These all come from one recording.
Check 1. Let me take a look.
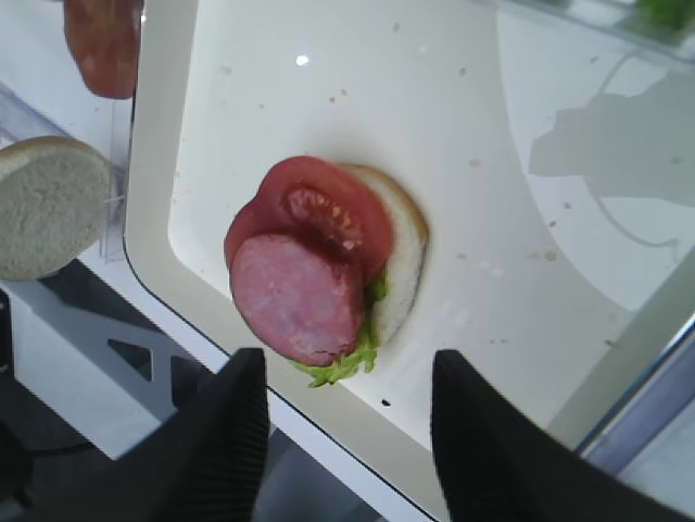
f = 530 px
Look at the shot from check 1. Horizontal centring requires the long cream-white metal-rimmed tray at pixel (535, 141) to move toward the left.
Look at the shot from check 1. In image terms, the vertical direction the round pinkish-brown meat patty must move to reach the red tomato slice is up.
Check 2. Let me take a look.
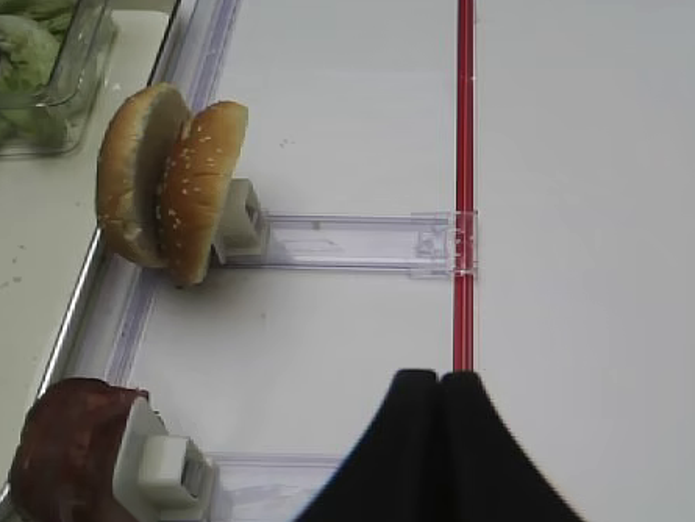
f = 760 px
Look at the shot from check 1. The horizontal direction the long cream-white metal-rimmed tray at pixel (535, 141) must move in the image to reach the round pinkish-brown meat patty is left.
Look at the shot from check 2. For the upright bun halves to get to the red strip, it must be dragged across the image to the right.
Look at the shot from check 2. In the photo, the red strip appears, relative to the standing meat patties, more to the right.
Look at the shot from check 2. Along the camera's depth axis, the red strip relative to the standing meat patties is farther.
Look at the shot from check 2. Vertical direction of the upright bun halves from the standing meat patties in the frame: up
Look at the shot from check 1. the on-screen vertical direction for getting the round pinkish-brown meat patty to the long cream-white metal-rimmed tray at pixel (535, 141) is up
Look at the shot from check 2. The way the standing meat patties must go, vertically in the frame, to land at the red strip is up.
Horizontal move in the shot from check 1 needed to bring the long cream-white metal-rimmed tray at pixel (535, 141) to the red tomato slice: left.
